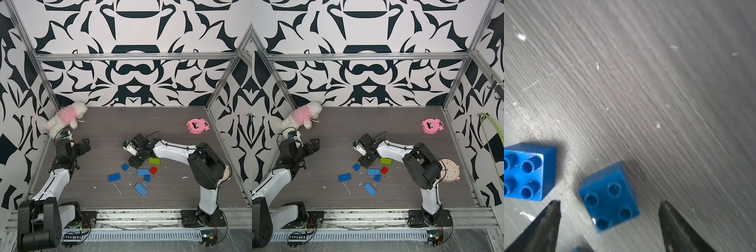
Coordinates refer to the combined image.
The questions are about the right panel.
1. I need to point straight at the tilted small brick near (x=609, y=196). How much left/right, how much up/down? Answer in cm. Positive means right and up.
0, 1
